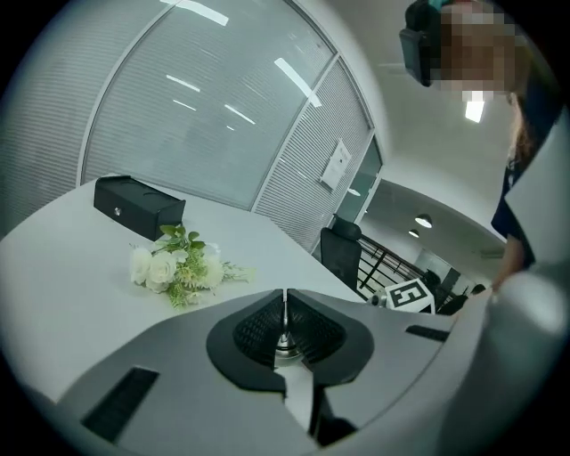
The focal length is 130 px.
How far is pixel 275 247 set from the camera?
0.58m

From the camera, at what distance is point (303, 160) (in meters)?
1.05

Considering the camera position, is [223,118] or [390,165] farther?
[390,165]

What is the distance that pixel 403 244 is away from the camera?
2.08 metres

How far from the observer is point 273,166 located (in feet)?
2.97

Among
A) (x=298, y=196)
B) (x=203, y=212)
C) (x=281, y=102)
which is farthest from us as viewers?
(x=298, y=196)

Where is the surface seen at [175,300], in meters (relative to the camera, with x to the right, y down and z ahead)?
(-0.160, 0.110, 0.151)

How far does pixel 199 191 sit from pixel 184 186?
86 mm

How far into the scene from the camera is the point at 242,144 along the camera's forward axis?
72.9 centimetres

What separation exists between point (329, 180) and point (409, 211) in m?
2.12

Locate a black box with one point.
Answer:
[138, 207]

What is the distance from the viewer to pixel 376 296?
183 millimetres

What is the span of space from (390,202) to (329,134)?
2228 millimetres

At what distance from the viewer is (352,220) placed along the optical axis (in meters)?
2.26

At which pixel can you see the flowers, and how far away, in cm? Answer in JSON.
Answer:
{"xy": [178, 268], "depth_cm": 15.9}

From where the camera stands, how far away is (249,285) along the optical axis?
0.30 m

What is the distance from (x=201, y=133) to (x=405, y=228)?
3.24 metres

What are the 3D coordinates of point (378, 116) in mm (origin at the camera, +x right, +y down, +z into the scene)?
(1331, -1553, 1346)

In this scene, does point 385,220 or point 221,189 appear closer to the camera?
point 221,189
